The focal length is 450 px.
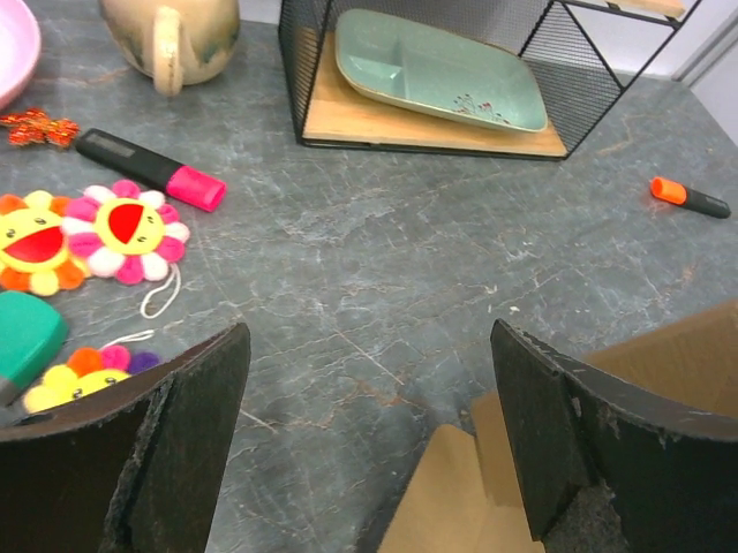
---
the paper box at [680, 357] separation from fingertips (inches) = 4.7
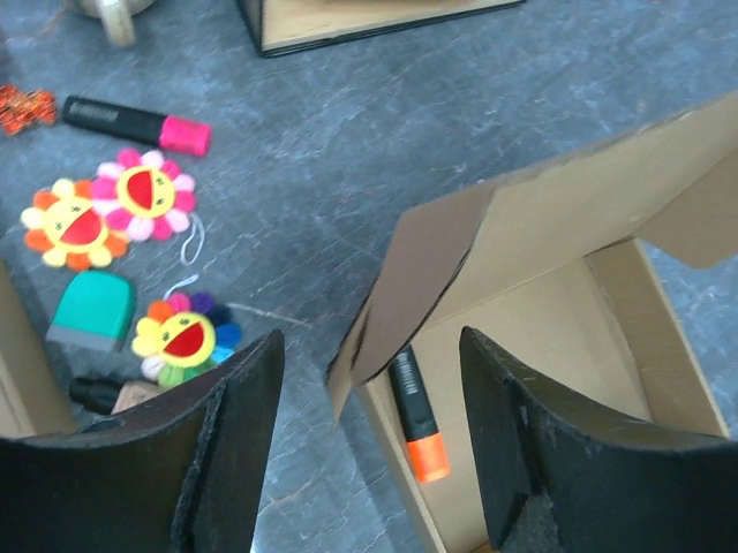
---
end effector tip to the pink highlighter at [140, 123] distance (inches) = 11.8
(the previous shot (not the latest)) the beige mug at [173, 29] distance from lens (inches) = 12.1
